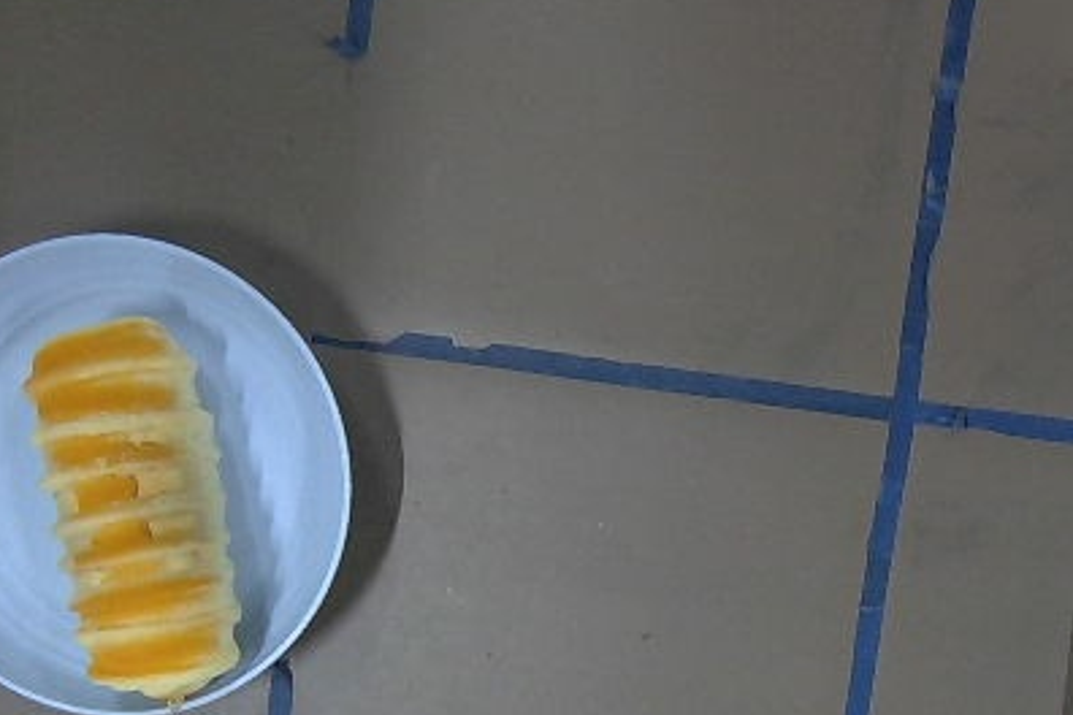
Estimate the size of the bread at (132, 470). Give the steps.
Physical span ≈ 15.3 cm
Edges: (102, 327), (180, 701)
Span in pixels = √((180 - 102)² + (701 - 327)²) = 382 px
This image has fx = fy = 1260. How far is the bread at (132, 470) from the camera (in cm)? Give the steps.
Depth = focal length × physical span / span in pixels = 1260 × 15.3 / 382 = 50.5 cm
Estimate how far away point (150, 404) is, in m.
0.499
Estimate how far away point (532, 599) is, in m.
0.537
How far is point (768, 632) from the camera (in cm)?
53.3
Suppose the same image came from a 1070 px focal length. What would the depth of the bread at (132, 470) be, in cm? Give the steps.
Depth = focal length × physical span / span in pixels = 1070 × 15.3 / 382 = 42.9 cm
